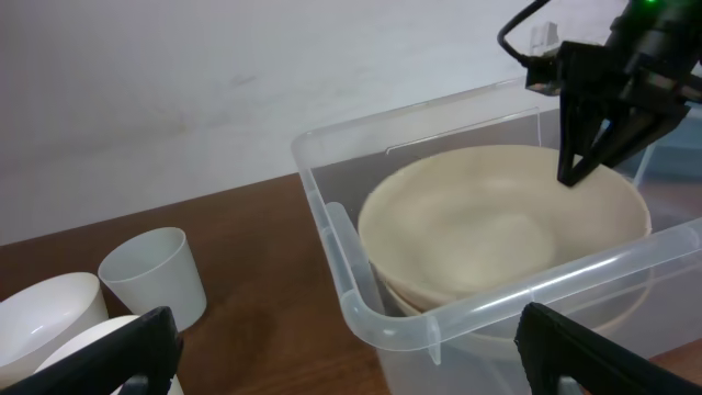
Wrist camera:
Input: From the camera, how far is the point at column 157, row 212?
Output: It's roughly 58.4 cm from the lens.
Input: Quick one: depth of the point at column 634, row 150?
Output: Maybe 26.1 cm.
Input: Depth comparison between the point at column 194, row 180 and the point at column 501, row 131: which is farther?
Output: The point at column 194, row 180 is deeper.
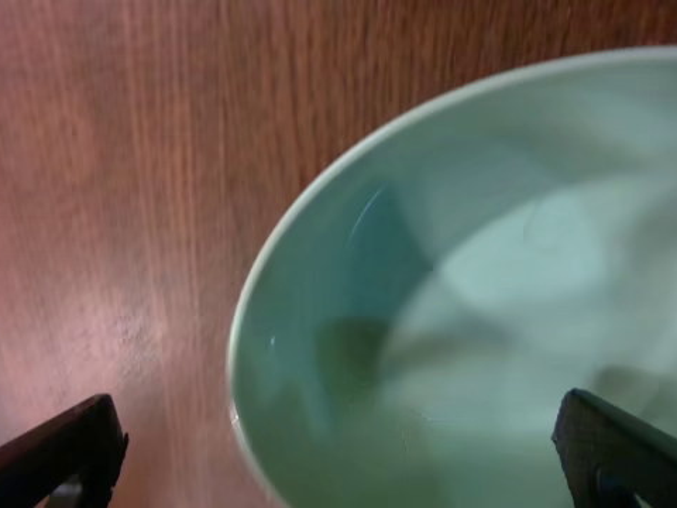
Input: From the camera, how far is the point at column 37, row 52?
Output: It's roughly 11.0 cm from the lens.
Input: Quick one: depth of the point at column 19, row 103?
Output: Maybe 11.6 cm.
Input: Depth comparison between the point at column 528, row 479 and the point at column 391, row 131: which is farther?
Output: The point at column 528, row 479 is deeper.
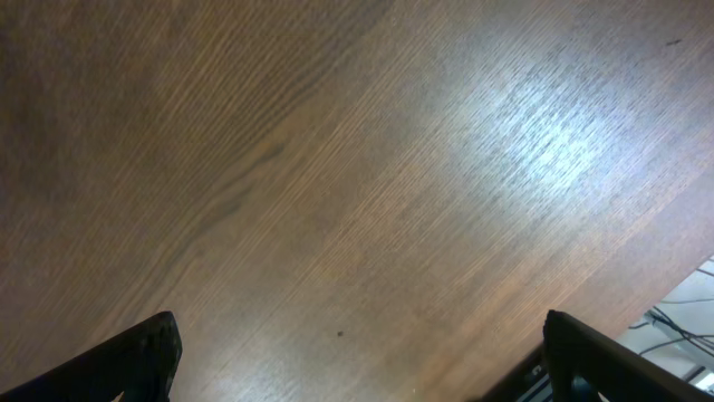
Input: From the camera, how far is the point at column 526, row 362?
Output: It's roughly 36.0 cm from the lens.
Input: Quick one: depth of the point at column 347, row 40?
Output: Maybe 22.2 cm.
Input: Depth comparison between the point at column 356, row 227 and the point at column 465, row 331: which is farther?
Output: The point at column 465, row 331 is deeper.
